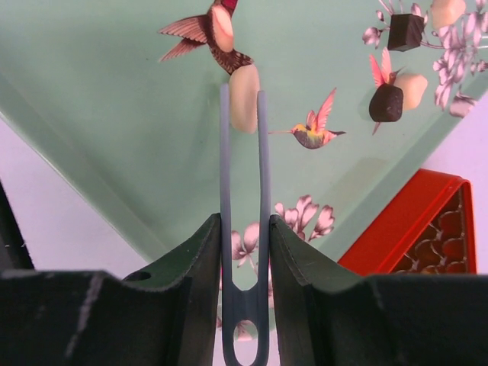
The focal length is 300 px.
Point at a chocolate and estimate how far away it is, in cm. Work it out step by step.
Position in the image: (407, 27)
Endpoints: (390, 30), (422, 34)
Span in the image = √((422 - 390)² + (34 - 30)²) = 32 px
Actual span ≈ 2.7 cm
Depth = focal length · actual span / span in the image = 300 · 2.7 / 32 = 25.3 cm
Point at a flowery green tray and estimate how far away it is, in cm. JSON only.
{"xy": [123, 121], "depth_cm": 15.6}
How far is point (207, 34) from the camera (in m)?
0.17
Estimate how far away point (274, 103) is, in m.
0.20
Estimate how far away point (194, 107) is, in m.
0.17
